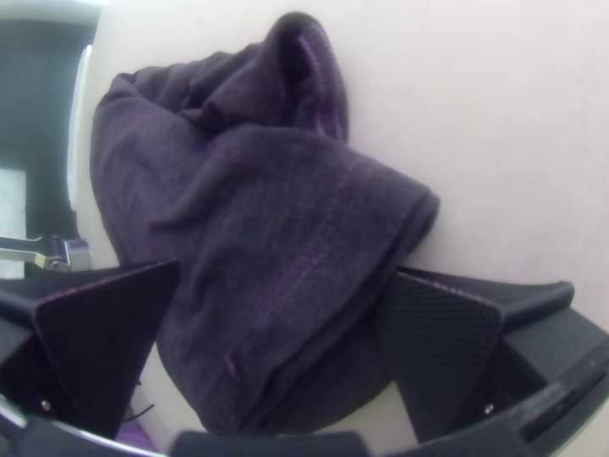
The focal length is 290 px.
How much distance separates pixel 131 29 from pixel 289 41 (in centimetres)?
32.8

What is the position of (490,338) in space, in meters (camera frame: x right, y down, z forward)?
(0.037, 0.023, 0.046)

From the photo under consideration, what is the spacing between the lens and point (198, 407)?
122 mm

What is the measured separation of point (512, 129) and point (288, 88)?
0.082m

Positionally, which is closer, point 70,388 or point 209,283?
point 70,388

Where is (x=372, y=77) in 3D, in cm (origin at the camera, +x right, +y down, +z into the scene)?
(2.7, -5.5, 9.6)

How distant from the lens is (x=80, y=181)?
588 millimetres

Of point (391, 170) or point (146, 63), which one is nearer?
point (391, 170)

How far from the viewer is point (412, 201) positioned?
2.89 inches

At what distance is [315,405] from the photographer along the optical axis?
0.100 metres

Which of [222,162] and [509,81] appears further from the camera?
[222,162]

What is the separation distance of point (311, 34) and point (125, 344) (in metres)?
0.122

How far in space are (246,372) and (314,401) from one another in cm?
2.9

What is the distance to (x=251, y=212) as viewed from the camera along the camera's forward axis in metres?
0.099

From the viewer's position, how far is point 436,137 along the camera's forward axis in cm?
8.7

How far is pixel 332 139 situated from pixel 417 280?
0.050 metres

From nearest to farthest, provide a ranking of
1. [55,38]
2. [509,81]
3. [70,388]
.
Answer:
1. [70,388]
2. [509,81]
3. [55,38]

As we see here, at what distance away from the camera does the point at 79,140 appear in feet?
1.944

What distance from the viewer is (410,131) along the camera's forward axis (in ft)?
0.302

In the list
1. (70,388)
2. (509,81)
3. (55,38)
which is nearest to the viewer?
(70,388)

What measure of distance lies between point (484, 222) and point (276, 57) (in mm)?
95

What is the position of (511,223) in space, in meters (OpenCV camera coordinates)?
(0.066, 0.001, 0.075)

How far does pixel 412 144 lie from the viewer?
9.3 centimetres
